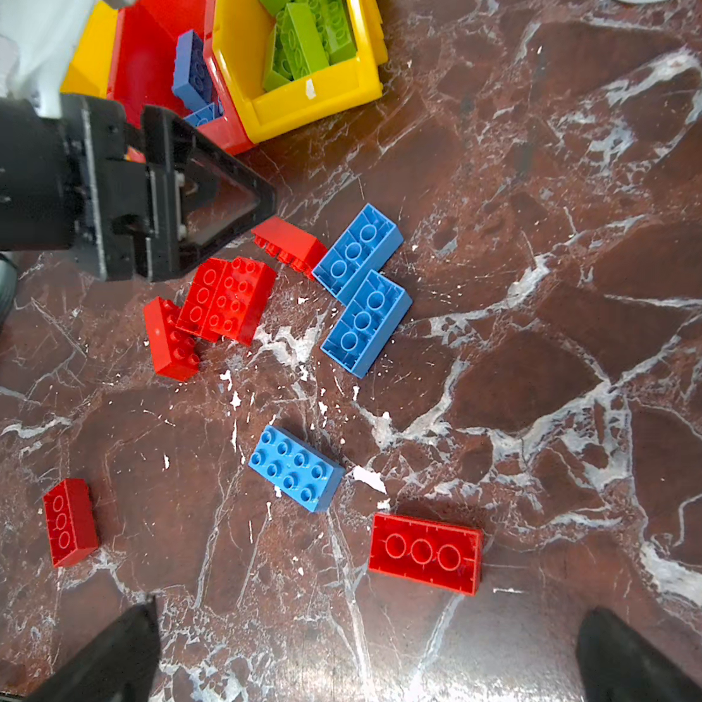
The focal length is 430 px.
Which side of the fingers is the red brick seen at x=425, y=553 on, and how far over? -> 3.6 centimetres right
How far forward is the red brick seen at x=425, y=553, measured from the fingertips along where the gripper points? -> approximately 12.1 centimetres
